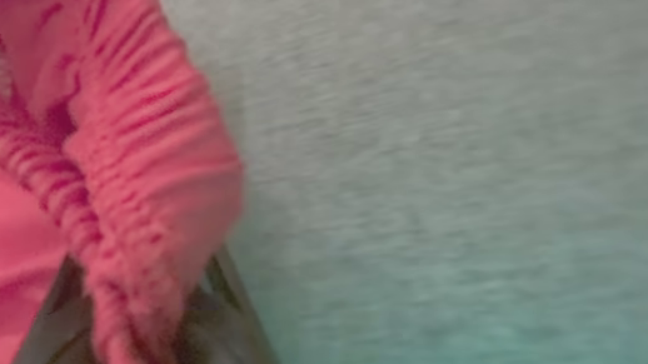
Pixel (234, 348) is at a depth of 7.4 centimeters.
The z-distance from the camera to pixel (270, 95) is 12.5 centimeters.
The real-world distance between pixel (270, 95) and pixel (259, 213) is approximately 2.7 centimeters.
